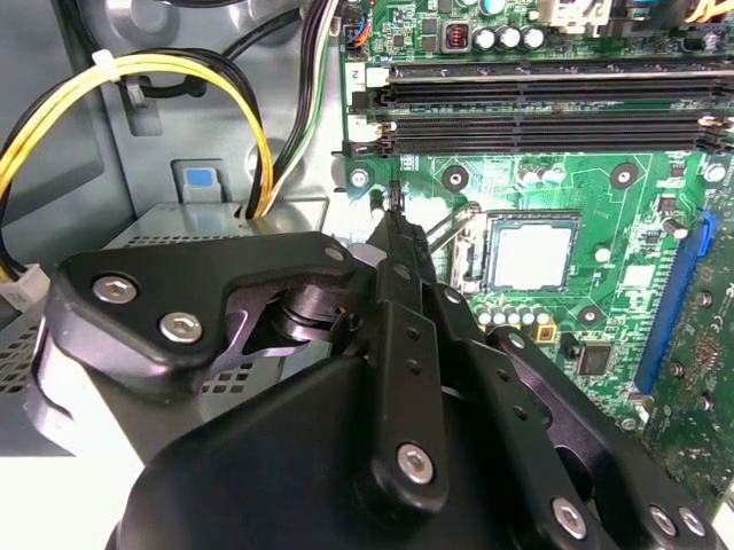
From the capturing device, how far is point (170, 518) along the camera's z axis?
50 mm

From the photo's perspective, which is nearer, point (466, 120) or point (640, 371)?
point (466, 120)

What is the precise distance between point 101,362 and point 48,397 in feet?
0.059

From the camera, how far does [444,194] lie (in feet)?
0.689

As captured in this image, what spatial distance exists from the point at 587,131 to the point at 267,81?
5.50 inches

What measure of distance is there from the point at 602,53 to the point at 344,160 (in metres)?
0.115

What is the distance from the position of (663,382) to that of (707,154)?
119mm

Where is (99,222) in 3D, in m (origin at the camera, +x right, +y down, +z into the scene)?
(-0.123, -0.023, 0.207)

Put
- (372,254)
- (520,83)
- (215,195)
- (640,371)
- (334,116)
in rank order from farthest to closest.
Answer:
(640,371) → (215,195) → (334,116) → (520,83) → (372,254)

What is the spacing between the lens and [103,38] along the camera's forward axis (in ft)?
0.631

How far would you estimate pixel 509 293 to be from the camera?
0.232 meters

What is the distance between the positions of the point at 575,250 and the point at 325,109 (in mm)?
137

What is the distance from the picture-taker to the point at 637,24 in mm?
155

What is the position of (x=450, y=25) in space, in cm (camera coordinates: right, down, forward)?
(3.2, -9.4, 17.1)

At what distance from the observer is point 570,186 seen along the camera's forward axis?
0.206 metres

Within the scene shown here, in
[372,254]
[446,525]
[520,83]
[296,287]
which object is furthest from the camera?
[520,83]

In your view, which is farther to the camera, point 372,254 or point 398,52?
point 398,52

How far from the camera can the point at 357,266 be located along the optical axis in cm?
12.5

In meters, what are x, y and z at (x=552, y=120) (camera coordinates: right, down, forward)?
(0.078, -0.064, 0.189)

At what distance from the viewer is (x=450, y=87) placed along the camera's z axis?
18.1 cm

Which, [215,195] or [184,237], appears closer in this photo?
[184,237]

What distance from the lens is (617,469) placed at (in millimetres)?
88

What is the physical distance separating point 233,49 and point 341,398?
0.168 meters
